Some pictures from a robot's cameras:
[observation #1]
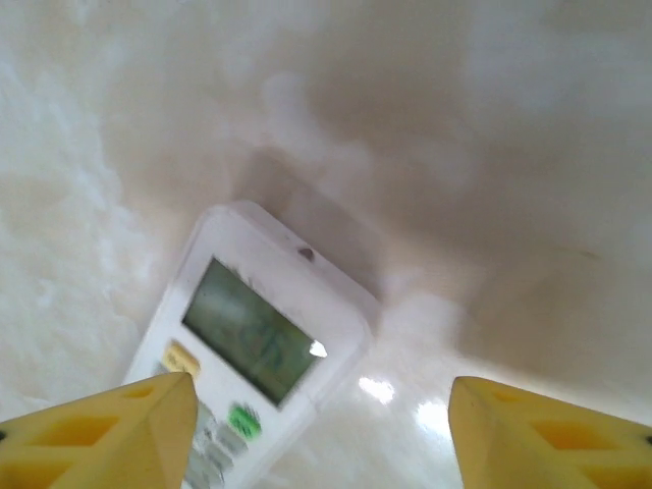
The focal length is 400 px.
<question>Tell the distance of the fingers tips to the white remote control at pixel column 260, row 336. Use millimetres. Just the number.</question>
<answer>23</answer>
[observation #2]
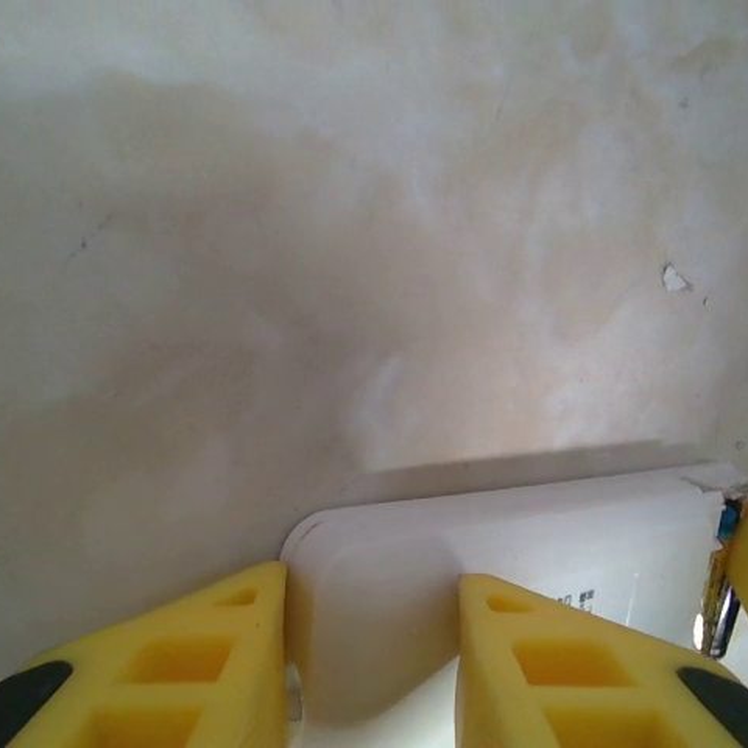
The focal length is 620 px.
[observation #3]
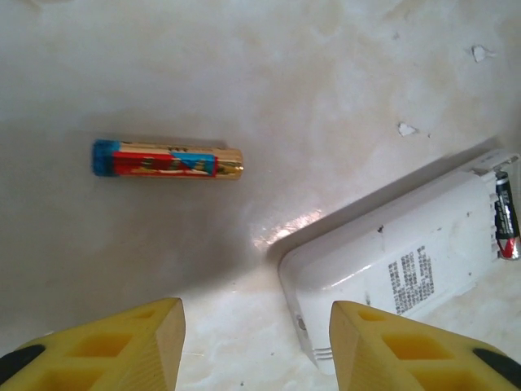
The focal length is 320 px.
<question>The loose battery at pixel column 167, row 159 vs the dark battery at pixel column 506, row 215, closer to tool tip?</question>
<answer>loose battery</answer>
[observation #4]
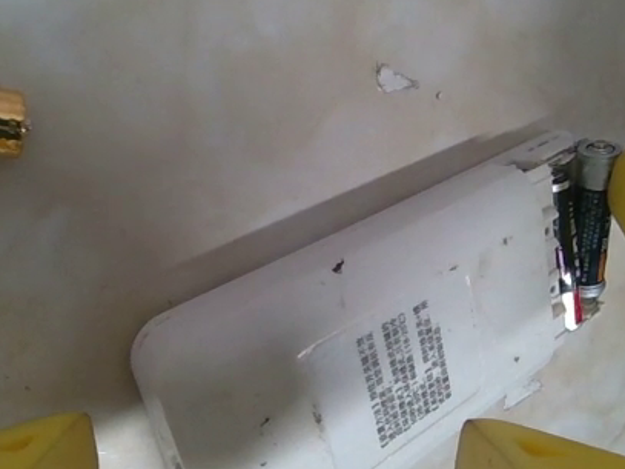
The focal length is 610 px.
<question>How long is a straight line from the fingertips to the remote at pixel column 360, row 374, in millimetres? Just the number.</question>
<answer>28</answer>
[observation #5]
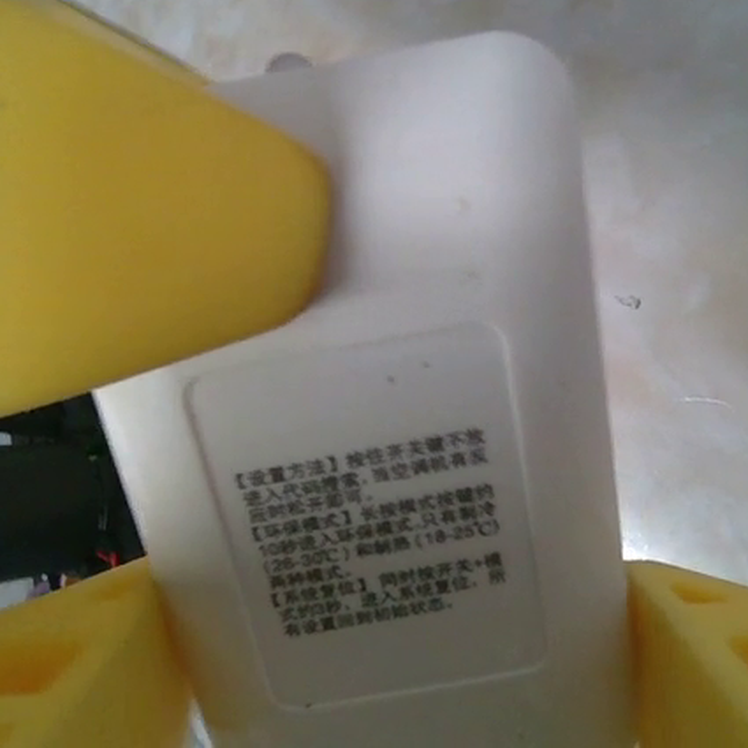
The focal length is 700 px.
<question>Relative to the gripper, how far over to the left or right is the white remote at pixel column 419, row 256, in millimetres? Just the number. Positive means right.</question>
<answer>1</answer>
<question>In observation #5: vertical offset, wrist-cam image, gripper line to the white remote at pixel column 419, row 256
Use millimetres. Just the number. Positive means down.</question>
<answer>-50</answer>
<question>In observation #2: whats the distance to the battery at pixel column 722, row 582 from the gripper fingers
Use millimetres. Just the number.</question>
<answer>95</answer>
